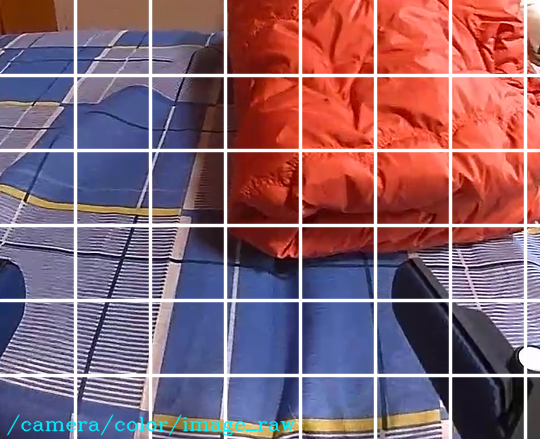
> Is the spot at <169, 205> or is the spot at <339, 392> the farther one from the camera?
That's the spot at <169, 205>.
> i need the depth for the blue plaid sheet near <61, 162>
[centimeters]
Around 34.1 cm.
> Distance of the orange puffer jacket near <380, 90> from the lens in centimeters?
Around 25.0 cm.
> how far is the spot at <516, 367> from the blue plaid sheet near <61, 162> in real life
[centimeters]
35.4 cm or so.
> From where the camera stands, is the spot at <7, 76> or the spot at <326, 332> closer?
The spot at <326, 332> is the nearer one.
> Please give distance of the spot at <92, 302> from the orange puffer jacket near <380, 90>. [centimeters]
Straight line: 21.3 cm.
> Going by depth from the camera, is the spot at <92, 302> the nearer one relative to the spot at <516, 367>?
no
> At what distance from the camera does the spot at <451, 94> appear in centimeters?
Depth: 24.2 cm.
